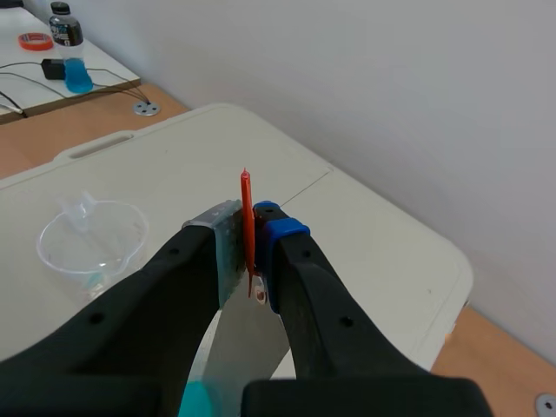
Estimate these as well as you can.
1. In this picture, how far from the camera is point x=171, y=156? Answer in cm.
Roughly 53.1 centimeters
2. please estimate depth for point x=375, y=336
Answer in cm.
Roughly 6.2 centimeters
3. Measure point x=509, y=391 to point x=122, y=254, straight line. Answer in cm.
Roughly 69.8 centimeters
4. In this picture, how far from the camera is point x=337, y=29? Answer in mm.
Roughly 606 millimeters
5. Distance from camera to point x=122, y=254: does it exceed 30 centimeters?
Yes
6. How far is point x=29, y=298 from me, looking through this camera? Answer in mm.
Roughly 345 millimeters
